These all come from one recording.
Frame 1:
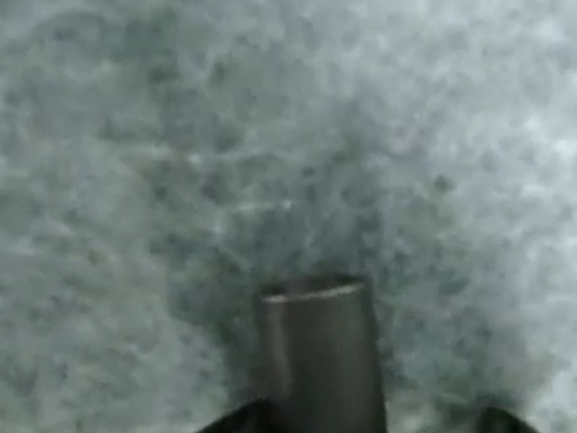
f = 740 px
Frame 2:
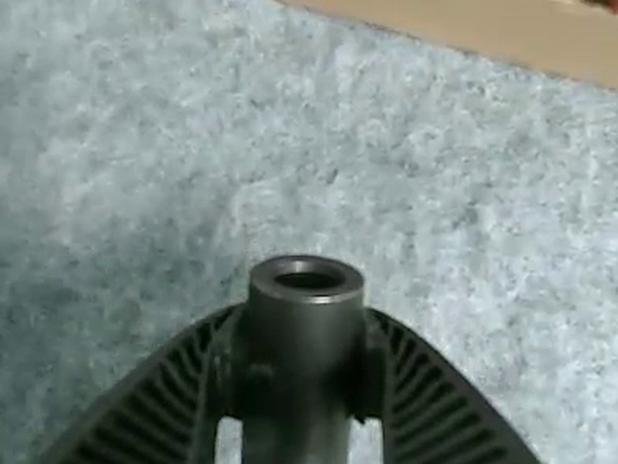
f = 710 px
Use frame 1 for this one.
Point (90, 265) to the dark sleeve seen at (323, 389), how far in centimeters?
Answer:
About 4.0cm
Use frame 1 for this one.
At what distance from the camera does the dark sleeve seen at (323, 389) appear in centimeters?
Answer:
About 10.1cm
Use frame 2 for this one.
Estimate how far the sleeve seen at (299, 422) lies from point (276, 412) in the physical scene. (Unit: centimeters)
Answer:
About 0.4cm
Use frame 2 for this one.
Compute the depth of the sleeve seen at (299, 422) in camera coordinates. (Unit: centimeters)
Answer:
About 11.4cm
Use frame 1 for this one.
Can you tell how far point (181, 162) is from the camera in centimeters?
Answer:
About 11.1cm
